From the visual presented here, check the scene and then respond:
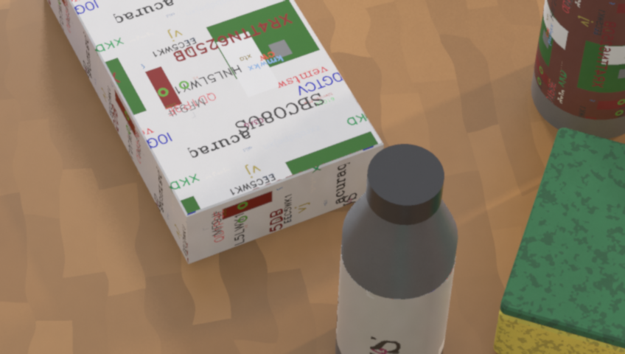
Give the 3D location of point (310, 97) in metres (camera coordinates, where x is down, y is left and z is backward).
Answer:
(-0.036, 0.001, -0.978)

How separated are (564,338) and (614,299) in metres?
0.027

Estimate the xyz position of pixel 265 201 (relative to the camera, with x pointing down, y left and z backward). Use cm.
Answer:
(1.1, 2.1, -95.6)

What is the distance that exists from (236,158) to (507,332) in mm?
143

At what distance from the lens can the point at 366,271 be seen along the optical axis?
85.8cm

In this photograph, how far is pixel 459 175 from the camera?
1001mm

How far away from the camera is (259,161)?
956 mm

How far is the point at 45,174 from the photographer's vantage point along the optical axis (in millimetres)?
995

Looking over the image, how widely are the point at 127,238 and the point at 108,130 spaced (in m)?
0.063

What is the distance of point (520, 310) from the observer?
35.88 inches

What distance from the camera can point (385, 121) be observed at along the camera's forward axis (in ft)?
3.343

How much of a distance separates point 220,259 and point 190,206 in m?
0.040

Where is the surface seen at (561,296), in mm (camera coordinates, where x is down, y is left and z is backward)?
(51, -106, -916)

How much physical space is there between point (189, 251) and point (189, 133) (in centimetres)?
5.3

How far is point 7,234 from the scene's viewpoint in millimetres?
974

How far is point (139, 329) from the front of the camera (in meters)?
0.946

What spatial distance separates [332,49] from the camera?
1.045 meters

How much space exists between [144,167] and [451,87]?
0.513ft
